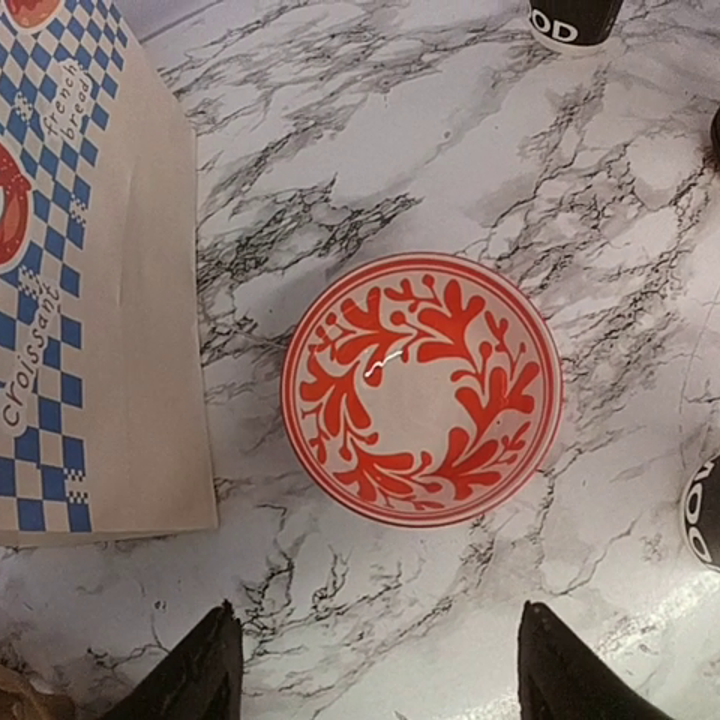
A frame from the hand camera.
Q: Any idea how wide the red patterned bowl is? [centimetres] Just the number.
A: 11.4
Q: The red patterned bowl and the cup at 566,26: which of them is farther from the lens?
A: cup
